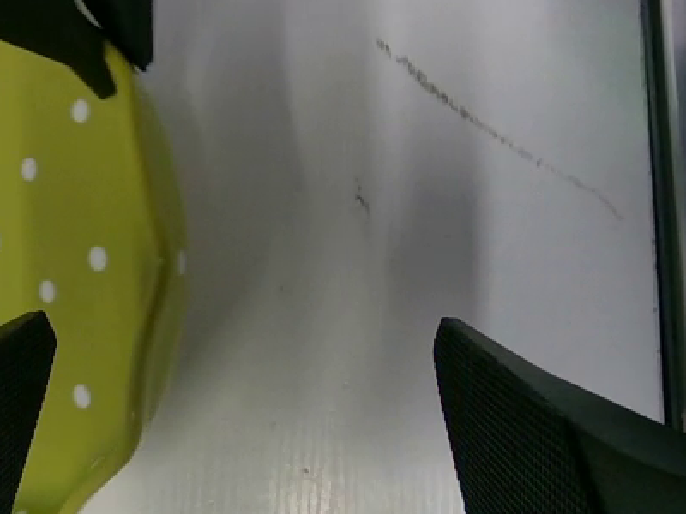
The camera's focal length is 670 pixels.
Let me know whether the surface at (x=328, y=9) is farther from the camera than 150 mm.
yes
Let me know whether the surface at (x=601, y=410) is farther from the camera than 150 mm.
no
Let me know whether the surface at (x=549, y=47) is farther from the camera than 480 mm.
no
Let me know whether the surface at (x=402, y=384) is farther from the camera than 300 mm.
no
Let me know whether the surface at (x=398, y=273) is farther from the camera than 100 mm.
yes
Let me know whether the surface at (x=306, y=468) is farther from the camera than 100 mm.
yes
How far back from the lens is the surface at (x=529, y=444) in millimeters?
102 mm
